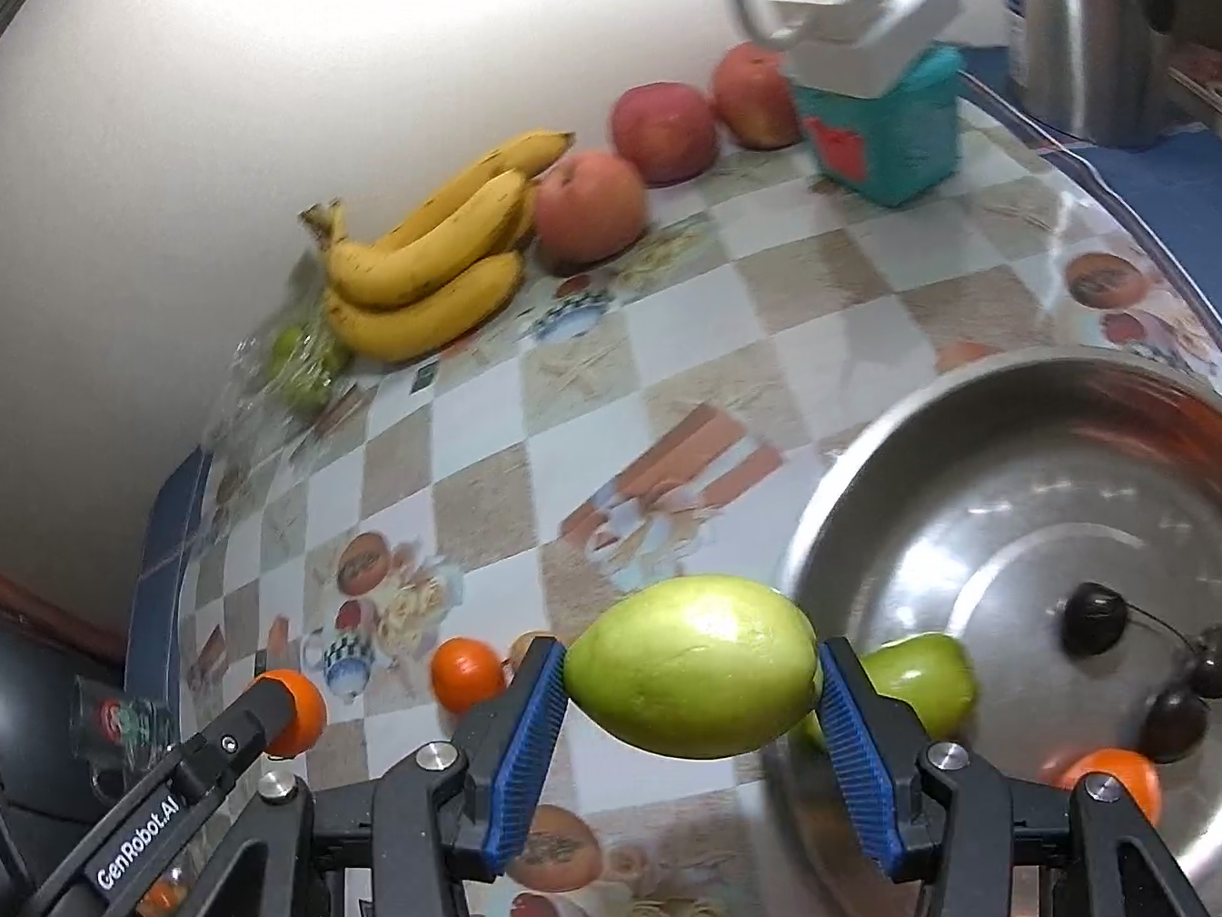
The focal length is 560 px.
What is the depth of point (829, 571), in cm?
18.6
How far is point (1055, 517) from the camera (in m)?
0.182
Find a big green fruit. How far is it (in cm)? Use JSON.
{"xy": [700, 667], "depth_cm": 9.9}
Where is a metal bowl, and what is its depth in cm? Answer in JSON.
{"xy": [1033, 474], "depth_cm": 19.0}
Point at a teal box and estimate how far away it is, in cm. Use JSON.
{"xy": [892, 146], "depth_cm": 22.9}
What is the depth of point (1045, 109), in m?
0.252
